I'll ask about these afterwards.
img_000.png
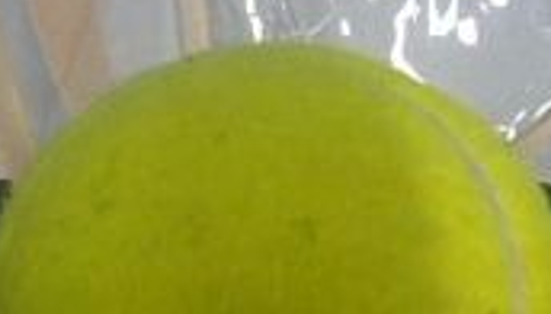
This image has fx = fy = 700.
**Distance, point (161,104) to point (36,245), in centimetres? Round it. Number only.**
2

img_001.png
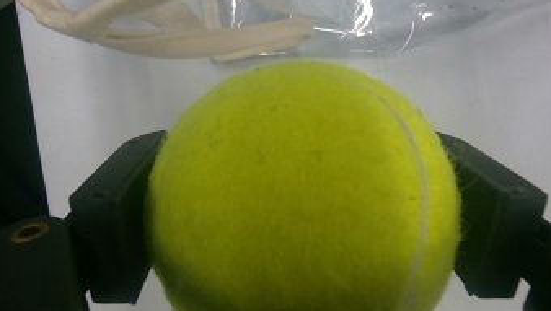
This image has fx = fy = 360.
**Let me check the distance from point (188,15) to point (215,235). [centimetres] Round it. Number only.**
22

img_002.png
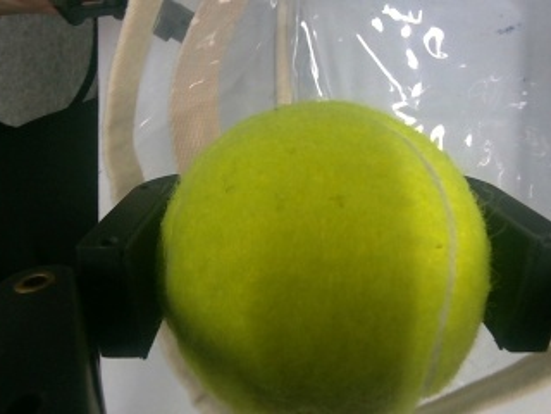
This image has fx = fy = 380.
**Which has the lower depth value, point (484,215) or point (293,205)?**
point (293,205)

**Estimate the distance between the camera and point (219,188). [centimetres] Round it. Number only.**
7

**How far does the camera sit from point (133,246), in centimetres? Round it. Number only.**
7

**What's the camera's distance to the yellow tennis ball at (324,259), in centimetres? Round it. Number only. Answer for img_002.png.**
6

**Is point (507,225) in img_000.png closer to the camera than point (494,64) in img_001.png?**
yes

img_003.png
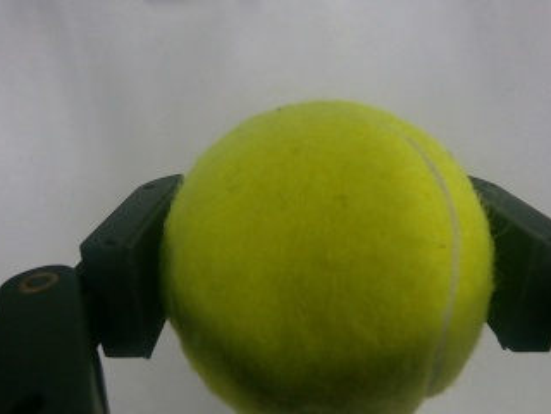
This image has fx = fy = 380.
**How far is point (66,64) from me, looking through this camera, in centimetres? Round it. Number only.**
20

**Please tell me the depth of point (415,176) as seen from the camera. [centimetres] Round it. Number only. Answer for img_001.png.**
7

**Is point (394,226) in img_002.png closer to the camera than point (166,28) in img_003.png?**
yes

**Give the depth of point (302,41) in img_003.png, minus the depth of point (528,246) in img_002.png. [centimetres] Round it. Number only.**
12

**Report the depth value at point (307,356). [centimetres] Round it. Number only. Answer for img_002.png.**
6

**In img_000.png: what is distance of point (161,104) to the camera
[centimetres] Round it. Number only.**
8

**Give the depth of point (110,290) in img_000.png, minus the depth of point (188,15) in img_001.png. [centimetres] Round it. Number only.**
-18

